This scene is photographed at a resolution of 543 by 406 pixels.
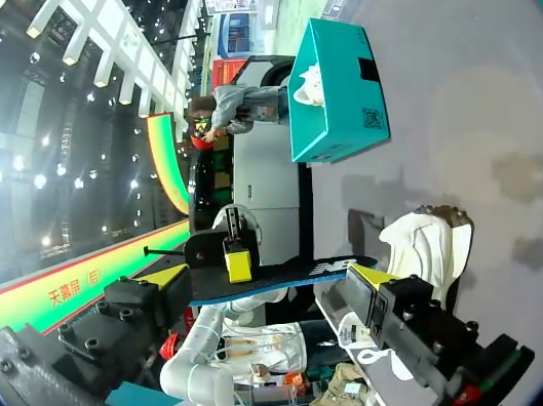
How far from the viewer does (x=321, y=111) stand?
730mm

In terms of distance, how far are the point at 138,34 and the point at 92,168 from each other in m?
4.392

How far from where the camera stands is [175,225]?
6.693m

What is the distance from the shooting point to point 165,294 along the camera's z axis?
0.077m

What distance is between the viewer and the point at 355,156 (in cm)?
54.7

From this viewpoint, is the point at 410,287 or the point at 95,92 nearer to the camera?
the point at 410,287

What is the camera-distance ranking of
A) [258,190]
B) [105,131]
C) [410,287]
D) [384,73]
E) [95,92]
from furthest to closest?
1. [105,131]
2. [95,92]
3. [258,190]
4. [384,73]
5. [410,287]

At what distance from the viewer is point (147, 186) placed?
6376 mm

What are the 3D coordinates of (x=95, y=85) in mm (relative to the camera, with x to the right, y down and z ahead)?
(-4640, -3018, 3687)

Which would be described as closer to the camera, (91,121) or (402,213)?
(402,213)

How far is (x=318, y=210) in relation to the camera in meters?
0.929

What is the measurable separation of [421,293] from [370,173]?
461 millimetres

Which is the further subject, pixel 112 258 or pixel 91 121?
pixel 112 258

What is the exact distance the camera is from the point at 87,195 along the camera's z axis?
416.6cm

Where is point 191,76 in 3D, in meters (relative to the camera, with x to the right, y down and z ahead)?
(-2.854, -4.479, 6.426)

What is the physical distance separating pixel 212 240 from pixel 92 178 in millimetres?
6162

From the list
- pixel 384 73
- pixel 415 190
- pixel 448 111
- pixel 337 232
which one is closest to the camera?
pixel 448 111

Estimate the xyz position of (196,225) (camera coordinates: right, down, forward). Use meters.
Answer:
(-0.982, 0.296, 2.739)

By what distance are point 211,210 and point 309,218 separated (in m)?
1.268

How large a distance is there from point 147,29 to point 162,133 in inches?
157.20

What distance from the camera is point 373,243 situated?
476 mm

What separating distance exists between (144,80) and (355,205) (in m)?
7.524

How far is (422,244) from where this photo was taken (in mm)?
203
